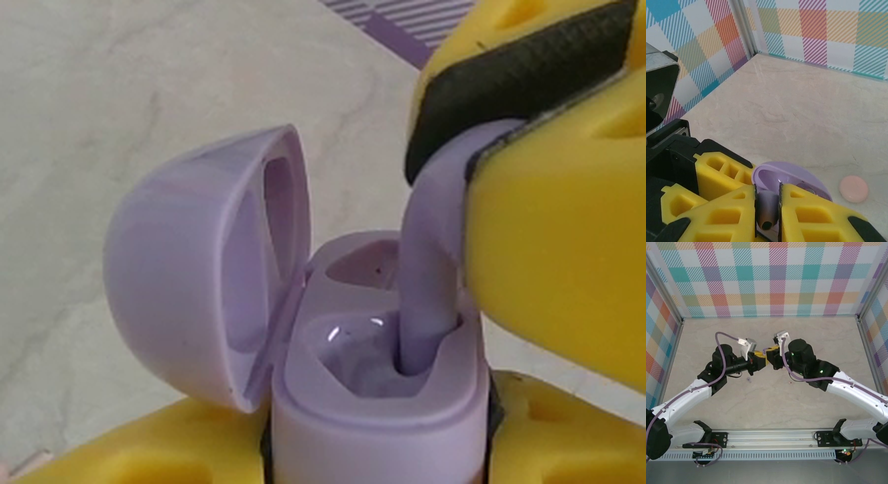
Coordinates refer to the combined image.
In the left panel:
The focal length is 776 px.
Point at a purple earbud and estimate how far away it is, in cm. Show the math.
Pixel: (426, 268)
Endpoints: (406, 372), (474, 129)
Span in the image = sqrt((474 - 406)^2 + (372 - 129)^2) = 252 px
Physical span ≈ 2.6 cm
Depth = focal length * physical span / span in the image = 776 * 2.6 / 252 = 8.0 cm
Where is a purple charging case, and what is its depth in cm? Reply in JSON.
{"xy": [371, 447], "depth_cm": 6.5}
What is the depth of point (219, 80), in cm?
58.0
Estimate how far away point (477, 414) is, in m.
0.07
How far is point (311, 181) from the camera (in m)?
0.54
